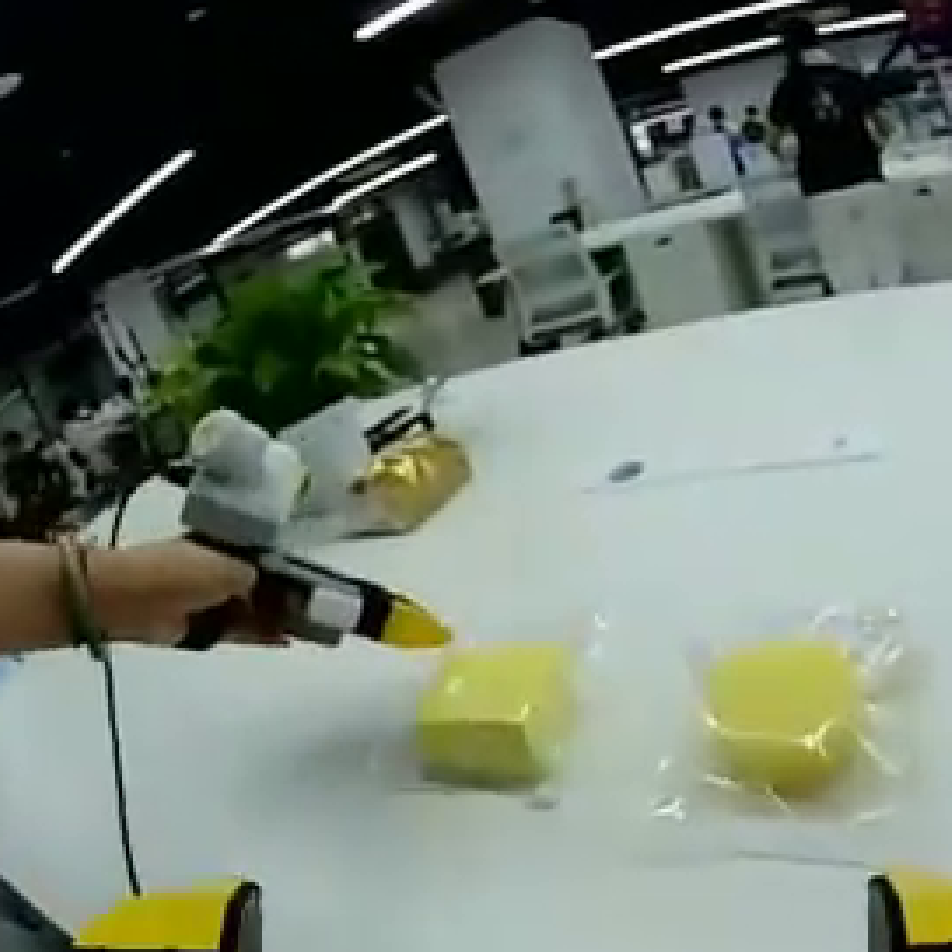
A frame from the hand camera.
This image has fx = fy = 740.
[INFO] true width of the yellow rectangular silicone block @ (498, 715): 4in
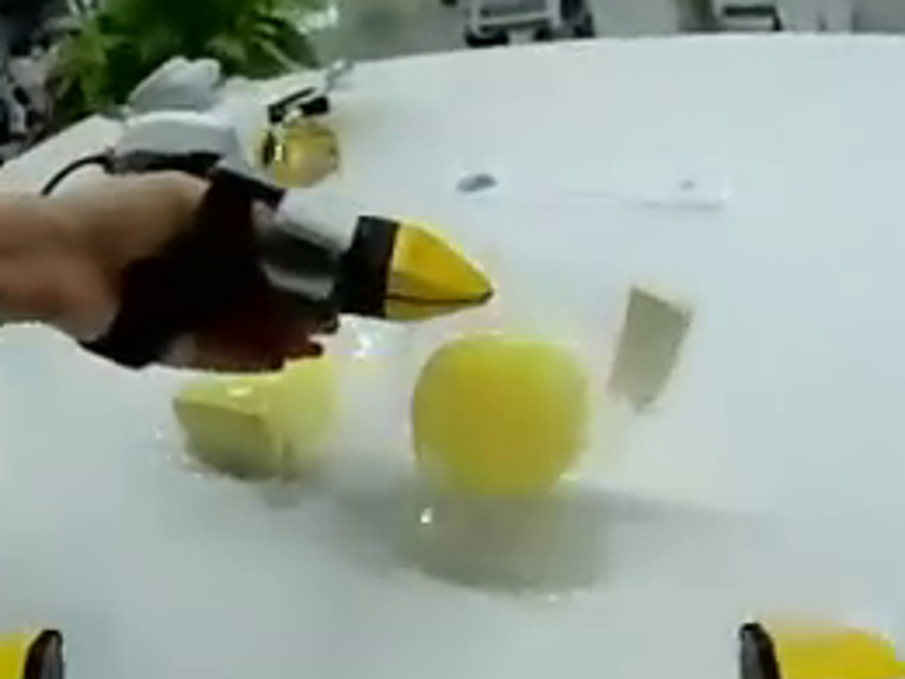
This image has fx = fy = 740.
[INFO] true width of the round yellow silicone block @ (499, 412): 3in
